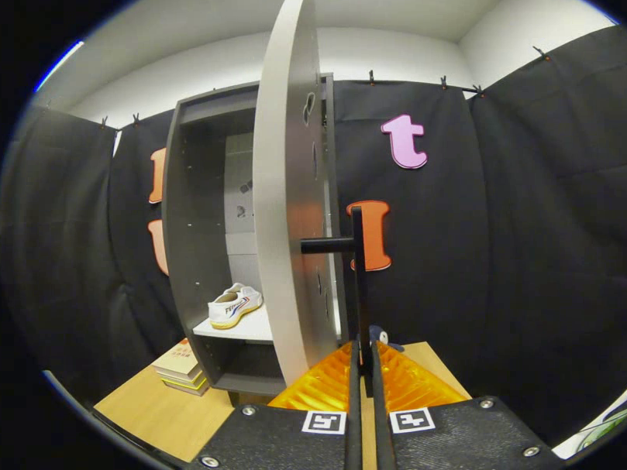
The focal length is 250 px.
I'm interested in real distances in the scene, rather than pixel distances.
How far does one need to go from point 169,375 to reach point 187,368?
2.89 inches

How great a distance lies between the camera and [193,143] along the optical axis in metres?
0.569

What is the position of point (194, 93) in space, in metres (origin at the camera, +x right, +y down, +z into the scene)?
(-0.694, -0.869, 1.062)

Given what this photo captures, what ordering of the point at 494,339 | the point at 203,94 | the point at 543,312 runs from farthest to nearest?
the point at 494,339
the point at 543,312
the point at 203,94

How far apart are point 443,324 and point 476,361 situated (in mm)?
350

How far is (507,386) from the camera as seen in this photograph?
68.9cm

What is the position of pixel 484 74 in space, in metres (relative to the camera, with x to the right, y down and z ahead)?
(1.011, -1.204, 1.014)

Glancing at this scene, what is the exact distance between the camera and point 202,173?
63.3cm

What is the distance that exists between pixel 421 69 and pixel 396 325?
165.1 cm

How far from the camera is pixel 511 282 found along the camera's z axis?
2.604ft

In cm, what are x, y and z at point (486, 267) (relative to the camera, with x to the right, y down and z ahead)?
(71.3, 15.7, 87.4)

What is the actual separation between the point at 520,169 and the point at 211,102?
1099 mm

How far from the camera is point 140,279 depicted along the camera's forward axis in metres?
0.948

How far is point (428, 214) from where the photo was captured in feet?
2.968

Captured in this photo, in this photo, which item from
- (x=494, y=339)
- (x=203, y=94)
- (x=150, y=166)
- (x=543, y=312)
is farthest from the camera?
(x=150, y=166)

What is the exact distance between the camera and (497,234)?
2.853ft

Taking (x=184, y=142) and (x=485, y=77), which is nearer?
(x=184, y=142)

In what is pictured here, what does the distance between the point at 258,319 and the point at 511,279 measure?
3.184ft

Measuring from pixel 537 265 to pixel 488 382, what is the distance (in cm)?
71.9

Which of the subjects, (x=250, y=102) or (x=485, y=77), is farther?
(x=485, y=77)

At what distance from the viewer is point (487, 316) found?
2.912ft

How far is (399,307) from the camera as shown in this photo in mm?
926

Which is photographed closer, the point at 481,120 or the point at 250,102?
the point at 250,102
